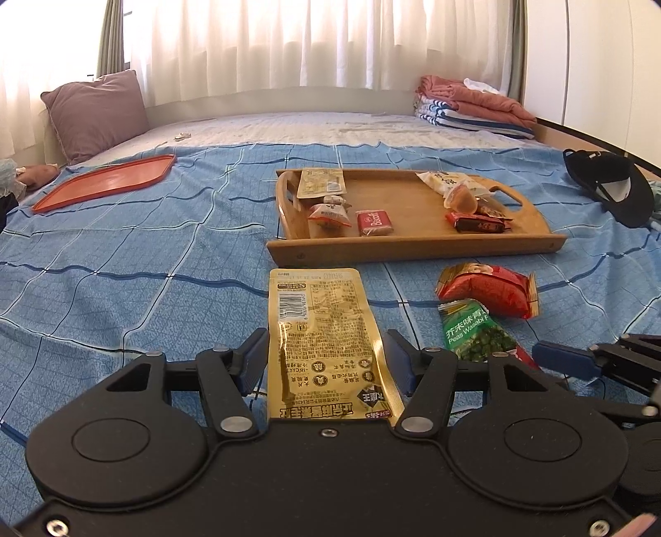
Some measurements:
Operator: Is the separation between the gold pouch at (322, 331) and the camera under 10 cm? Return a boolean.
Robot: False
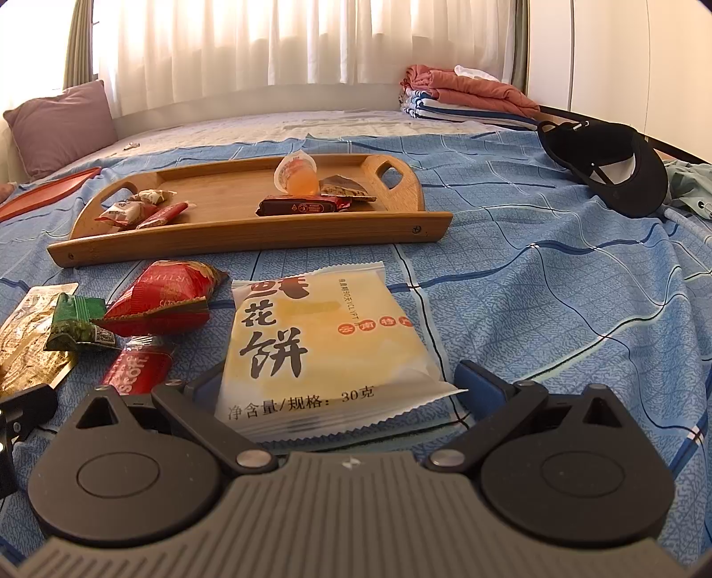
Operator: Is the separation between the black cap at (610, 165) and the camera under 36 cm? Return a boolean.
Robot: False
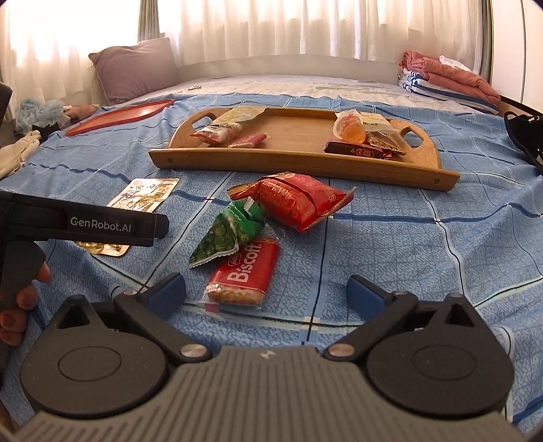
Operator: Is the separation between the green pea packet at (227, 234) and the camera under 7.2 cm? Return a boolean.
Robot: False
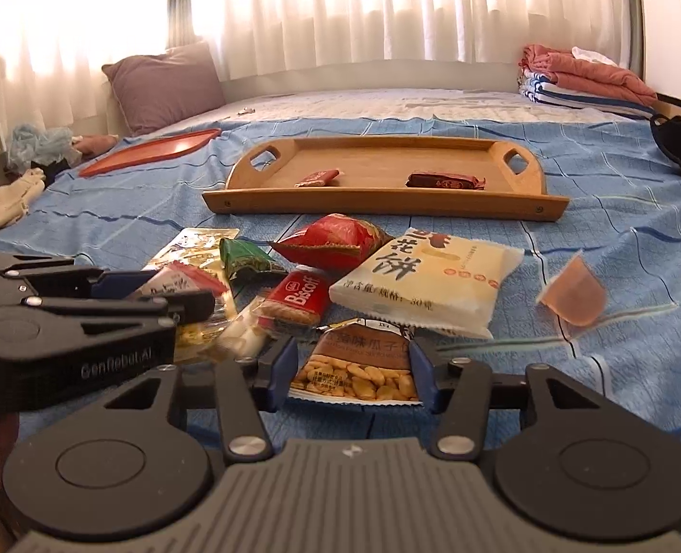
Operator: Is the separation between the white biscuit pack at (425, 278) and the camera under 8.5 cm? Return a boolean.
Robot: False
